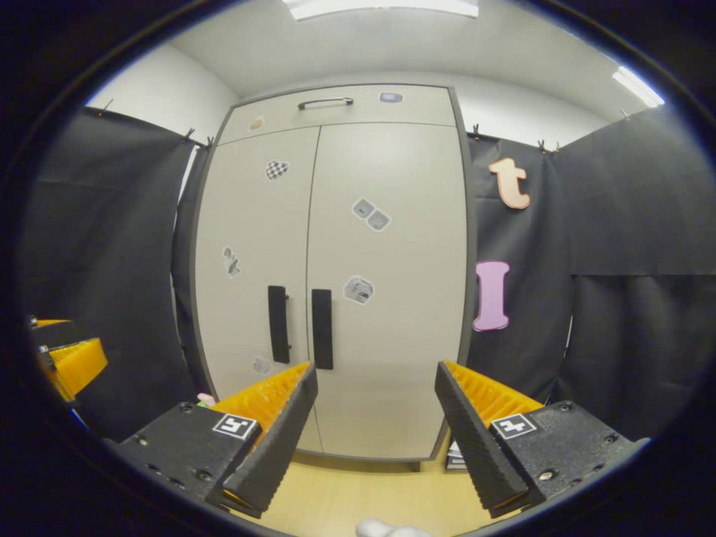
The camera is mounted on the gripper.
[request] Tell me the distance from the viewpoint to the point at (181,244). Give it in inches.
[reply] From the viewpoint of this photo, the point at (181,244) is 35.1 in away.
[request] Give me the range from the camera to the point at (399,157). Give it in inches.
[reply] The estimated depth of the point at (399,157) from the camera is 14.2 in.
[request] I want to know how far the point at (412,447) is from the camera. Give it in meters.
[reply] The distance between the lens and the point at (412,447) is 0.369 m.
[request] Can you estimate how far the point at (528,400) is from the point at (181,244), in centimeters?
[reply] In the real scene, the point at (181,244) and the point at (528,400) are separated by 123.9 cm, point to point.
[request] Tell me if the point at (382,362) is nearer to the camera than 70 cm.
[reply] yes
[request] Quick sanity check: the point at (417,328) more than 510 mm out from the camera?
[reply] no
